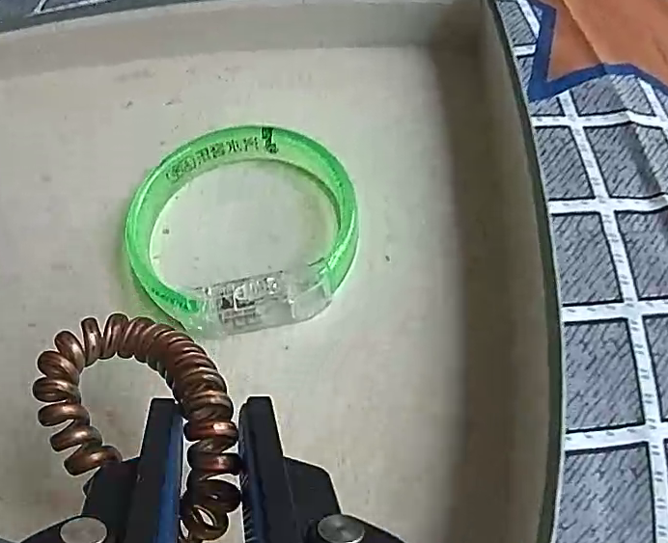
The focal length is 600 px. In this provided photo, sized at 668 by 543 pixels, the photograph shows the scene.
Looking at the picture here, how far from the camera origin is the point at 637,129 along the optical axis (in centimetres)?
20.6

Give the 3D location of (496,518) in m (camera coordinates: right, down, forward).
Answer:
(0.046, 0.064, 0.145)

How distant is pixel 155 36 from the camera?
233mm

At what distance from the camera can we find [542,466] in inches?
5.05

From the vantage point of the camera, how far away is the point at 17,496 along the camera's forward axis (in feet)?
0.51

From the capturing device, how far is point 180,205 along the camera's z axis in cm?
20.2

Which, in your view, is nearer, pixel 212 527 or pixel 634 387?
pixel 212 527

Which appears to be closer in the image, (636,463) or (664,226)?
(636,463)

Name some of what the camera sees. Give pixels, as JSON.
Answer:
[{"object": "translucent green plastic bangle", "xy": [244, 228]}]

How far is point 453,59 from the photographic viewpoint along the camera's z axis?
224 mm

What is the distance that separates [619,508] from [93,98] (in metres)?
0.25

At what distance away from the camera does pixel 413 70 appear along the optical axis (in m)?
0.23

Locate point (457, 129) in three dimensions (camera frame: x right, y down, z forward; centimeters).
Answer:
(4.6, -5.0, 20.9)

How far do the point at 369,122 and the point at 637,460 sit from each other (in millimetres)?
147

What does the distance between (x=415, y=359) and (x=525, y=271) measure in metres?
0.04

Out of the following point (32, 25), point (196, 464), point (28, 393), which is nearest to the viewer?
point (196, 464)

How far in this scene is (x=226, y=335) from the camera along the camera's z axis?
0.18 m

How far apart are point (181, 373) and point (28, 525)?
0.08 meters
